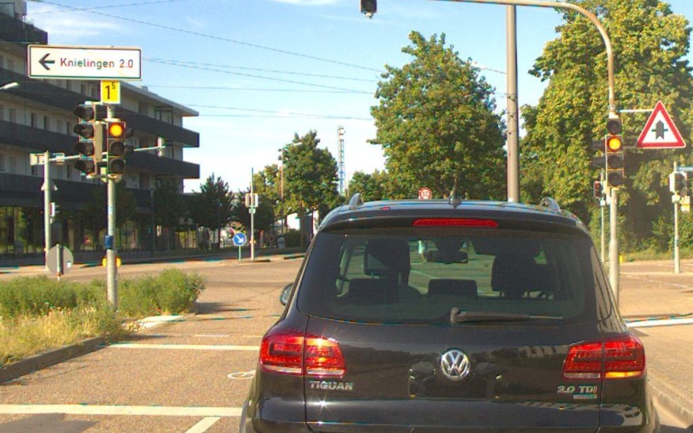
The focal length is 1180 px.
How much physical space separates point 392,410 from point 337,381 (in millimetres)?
243

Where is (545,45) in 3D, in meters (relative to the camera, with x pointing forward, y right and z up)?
(50.06, 8.52, 6.99)

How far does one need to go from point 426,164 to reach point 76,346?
5563 cm

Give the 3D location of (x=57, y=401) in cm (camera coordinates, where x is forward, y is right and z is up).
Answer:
(1092, -256, -157)

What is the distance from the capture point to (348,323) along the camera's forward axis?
4790 mm

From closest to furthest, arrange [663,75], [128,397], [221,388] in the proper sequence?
1. [128,397]
2. [221,388]
3. [663,75]

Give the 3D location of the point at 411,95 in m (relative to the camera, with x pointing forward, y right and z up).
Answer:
(67.23, 3.70, 6.57)

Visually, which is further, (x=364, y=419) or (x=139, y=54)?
(x=139, y=54)

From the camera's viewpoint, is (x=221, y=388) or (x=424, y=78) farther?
(x=424, y=78)

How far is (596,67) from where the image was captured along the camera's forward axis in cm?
4862

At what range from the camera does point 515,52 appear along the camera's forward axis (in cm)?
5130

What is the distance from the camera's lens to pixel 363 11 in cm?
1949

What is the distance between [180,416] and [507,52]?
43125 millimetres

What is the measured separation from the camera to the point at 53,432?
929cm

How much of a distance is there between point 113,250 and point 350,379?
73724mm

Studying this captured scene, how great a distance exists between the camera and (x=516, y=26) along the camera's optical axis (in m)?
51.4

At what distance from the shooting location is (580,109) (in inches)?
1916

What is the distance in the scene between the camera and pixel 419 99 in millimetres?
67306

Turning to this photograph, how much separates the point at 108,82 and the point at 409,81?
4901 cm

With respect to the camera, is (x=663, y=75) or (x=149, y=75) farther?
(x=663, y=75)

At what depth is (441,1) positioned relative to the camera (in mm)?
19623

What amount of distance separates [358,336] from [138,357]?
1028 centimetres

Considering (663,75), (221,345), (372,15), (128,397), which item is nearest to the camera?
(128,397)
